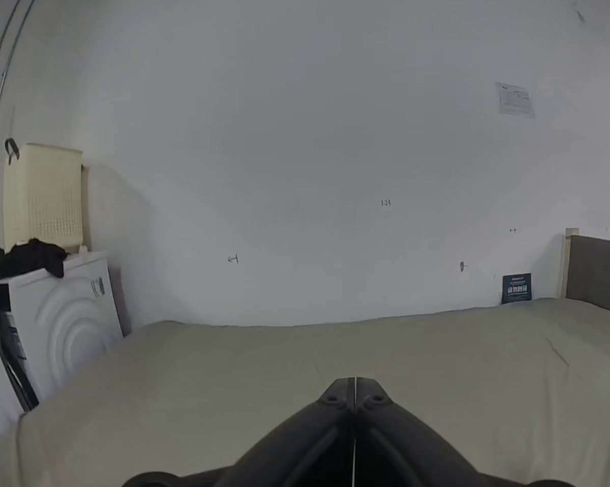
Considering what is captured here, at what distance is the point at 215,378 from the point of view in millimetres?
720

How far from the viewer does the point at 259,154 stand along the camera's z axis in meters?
1.138

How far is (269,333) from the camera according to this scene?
1.033 metres

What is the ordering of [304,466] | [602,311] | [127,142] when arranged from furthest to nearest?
[127,142] → [602,311] → [304,466]

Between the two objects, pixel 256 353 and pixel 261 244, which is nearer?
pixel 256 353

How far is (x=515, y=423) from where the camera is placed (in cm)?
39.0

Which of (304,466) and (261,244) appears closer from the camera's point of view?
(304,466)

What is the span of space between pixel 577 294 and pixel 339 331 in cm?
110.4

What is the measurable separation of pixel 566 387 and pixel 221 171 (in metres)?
1.364

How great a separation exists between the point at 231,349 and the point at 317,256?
49.0 centimetres

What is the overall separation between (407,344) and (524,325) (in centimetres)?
46.0

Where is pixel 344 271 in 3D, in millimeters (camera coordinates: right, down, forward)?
(158, 112, 1151)

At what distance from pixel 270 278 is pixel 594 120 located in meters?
1.930

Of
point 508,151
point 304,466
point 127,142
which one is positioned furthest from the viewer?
point 127,142

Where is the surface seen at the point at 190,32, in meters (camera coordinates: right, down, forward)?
(-0.596, -1.001, 1.100)

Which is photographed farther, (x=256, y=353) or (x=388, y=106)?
(x=388, y=106)

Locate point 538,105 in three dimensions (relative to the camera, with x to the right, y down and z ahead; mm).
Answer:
(1095, -712, 984)

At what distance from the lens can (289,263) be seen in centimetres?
116.9

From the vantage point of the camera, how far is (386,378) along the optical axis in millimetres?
655

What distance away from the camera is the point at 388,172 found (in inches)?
43.23

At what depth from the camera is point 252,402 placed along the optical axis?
0.607m

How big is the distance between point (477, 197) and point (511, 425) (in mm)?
951

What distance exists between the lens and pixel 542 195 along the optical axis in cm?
103.4
